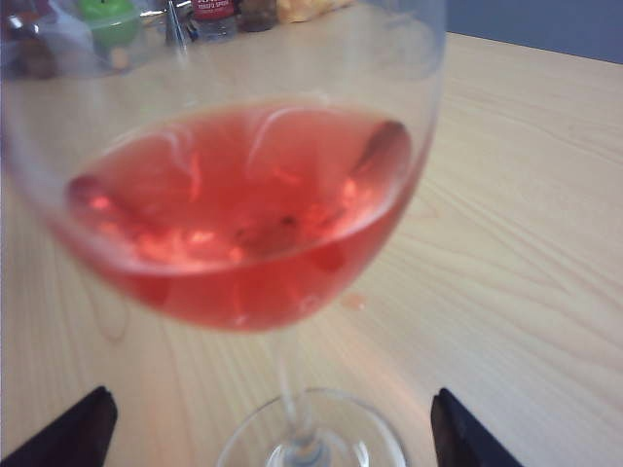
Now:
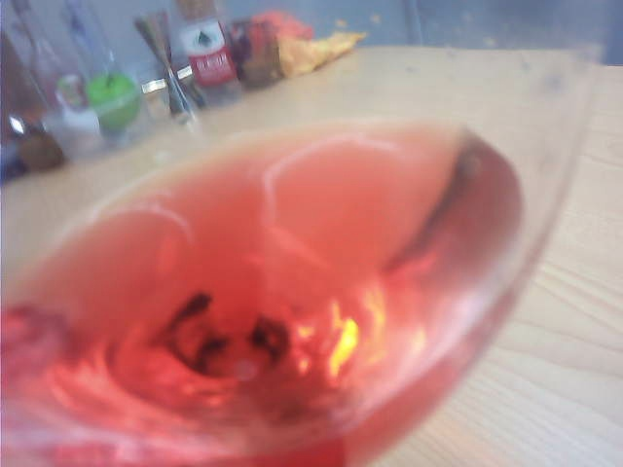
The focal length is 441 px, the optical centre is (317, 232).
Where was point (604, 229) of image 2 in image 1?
[544, 194]
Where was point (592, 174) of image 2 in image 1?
[545, 150]
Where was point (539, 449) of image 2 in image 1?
[456, 345]
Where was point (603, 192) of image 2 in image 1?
[550, 165]
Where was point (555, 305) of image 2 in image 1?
[490, 247]
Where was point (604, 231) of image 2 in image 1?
[543, 196]
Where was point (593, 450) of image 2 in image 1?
[497, 349]
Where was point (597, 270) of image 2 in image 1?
[529, 225]
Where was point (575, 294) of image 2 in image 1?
[508, 241]
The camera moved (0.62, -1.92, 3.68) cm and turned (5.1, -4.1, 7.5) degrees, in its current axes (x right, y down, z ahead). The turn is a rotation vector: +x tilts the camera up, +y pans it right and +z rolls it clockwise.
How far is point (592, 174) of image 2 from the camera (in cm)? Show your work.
Match in image 1: (545, 150)
Lens distortion: small
Without the rotation = (545, 150) rotated by (-5.1, 4.1, -7.5) degrees = (572, 156)
Disparity in x = 572 - 592 = -20 px
Pixels from centre = 572 - 317 = 255 px
Depth = (focal length · move right - pixels from centre · move ahead) / disparity = (441 · 0.62 - 255 · 3.68) / (-20) = (273.42 - 938.4) / (-20) = -664.98 / (-20) = 33.2 cm
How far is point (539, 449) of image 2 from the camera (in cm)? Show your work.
Match in image 1: (456, 345)
Lens distortion: small
Without the rotation = (456, 345) rotated by (-5.1, 4.1, -7.5) degrees = (513, 369)
Disparity in y = 369 - 449 = -80 px
Pixels from centre = 369 - 232 = 137 px
Depth = (focal length · move down - pixels from centre · move ahead) / disparity = (441 · (-1.92) - 137 · 3.68) / (-80) = (-846.72 - 504.16) / (-80) = -1350.88 / (-80) = 16.9 cm
